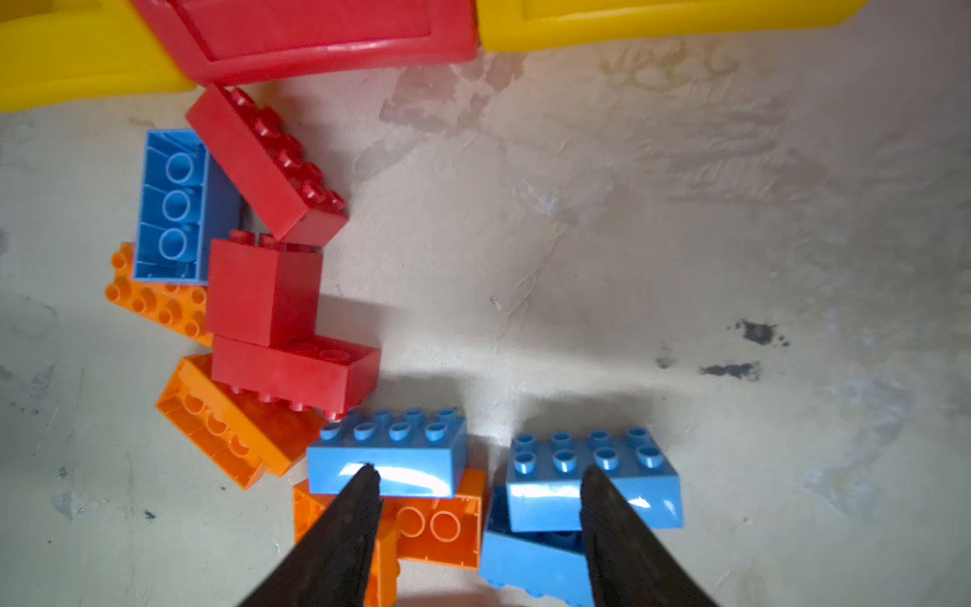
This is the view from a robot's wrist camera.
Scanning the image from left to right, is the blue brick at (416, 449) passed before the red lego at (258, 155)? No
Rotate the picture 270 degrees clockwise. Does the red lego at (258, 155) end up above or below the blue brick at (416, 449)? Below
